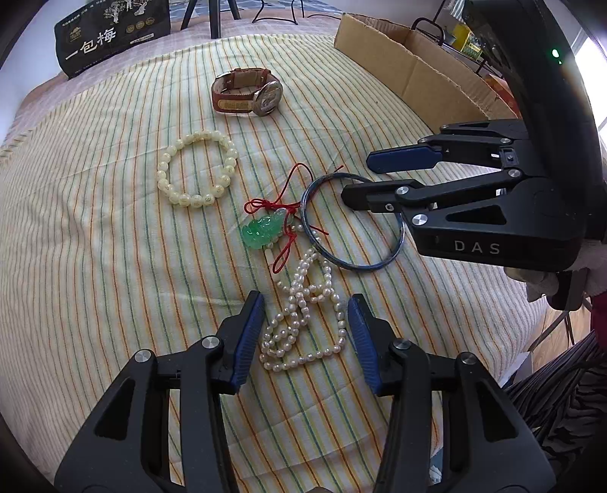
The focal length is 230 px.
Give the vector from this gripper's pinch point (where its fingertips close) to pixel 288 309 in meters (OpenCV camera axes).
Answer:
(-0.008, 0.000, -0.016)

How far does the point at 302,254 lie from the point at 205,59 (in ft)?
0.851

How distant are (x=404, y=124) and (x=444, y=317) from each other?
0.179m

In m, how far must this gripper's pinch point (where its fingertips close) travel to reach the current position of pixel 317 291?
0.014

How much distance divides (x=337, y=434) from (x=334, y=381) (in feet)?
0.106

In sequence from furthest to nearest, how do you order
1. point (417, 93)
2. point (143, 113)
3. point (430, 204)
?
1. point (417, 93)
2. point (143, 113)
3. point (430, 204)

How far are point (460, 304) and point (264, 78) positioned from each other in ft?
0.786

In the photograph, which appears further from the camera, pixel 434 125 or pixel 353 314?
pixel 434 125

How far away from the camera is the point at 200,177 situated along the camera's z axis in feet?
0.440

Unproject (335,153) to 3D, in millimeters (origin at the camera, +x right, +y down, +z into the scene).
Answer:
(23, -63, 161)

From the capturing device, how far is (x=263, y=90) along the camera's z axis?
5.85 inches

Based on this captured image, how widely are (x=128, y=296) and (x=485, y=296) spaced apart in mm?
243

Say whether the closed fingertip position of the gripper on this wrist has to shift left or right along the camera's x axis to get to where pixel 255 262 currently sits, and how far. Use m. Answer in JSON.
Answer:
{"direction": "left", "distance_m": 0.026}

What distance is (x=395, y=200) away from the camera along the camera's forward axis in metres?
0.115

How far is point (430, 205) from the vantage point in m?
0.097

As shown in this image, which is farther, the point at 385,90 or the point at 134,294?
the point at 385,90

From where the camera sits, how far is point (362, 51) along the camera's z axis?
0.716ft

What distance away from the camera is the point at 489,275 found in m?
0.148

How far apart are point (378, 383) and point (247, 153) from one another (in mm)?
148

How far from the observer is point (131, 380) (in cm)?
5.0

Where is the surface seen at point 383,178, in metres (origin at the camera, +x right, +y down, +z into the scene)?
(0.058, -0.045, 0.162)

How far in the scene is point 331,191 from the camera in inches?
5.81

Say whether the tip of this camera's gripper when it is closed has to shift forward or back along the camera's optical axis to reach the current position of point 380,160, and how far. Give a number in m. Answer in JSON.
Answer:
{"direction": "forward", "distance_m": 0.025}

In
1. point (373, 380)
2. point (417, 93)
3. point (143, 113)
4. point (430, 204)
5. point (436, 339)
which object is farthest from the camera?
point (417, 93)

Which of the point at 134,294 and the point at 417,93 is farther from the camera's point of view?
the point at 417,93

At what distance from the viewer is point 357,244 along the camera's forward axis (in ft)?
0.446

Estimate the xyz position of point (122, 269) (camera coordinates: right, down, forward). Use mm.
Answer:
(-105, 17, 104)
